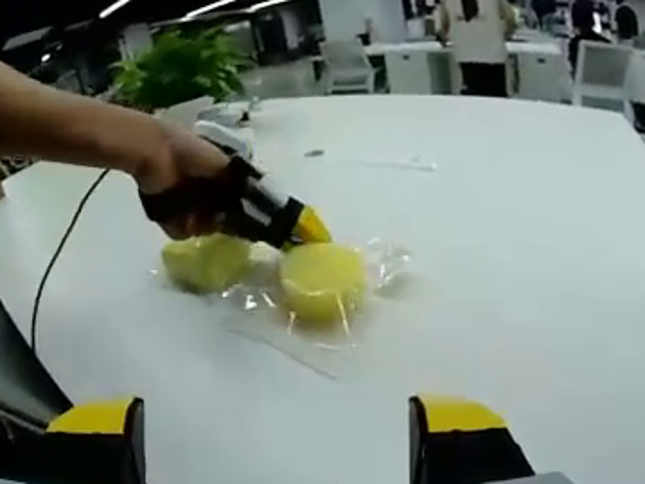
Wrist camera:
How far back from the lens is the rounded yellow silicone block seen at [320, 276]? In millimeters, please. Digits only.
329

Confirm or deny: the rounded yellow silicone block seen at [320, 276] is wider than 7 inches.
no

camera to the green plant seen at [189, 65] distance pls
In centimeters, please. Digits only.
89.2

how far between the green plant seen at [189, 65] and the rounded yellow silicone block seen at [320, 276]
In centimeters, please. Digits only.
78.0

